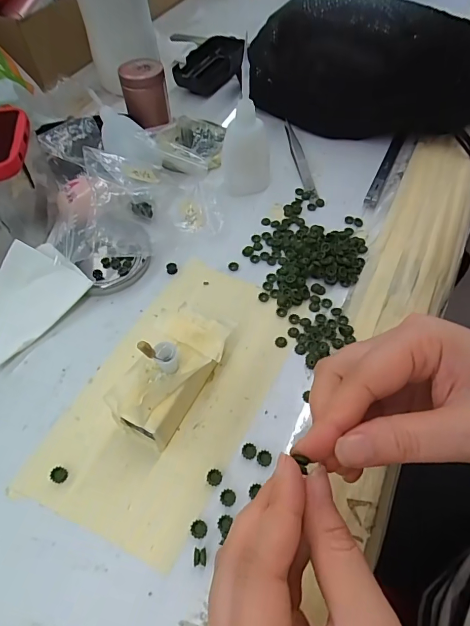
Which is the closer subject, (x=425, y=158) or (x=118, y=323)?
(x=118, y=323)

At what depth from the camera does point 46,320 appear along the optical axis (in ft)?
0.980

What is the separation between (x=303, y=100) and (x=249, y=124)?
0.421 ft

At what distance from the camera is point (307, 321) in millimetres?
296

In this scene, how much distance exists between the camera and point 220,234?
340 millimetres

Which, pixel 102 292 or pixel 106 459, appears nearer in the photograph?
pixel 106 459

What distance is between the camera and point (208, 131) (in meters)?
0.418

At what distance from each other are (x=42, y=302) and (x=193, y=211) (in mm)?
149

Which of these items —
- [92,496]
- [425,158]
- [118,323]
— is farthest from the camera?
[425,158]

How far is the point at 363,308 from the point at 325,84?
0.818ft

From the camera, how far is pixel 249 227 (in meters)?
0.351

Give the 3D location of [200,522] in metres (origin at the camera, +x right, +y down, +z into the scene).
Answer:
(-0.019, 0.115, 0.224)

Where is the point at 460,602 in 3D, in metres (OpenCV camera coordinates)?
(0.151, 0.194, 0.275)

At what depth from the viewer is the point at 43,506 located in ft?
0.760

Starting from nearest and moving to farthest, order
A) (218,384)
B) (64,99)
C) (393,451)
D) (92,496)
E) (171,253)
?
(393,451)
(92,496)
(218,384)
(171,253)
(64,99)

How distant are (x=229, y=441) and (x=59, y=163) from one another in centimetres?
29.5

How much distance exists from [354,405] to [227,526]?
0.106m

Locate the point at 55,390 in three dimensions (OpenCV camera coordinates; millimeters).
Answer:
(-121, 52, 274)

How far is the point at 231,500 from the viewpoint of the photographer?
0.753 feet

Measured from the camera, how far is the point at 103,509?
0.757 feet

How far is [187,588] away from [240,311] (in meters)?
0.173

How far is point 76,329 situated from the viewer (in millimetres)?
298

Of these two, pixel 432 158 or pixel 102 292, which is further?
pixel 432 158
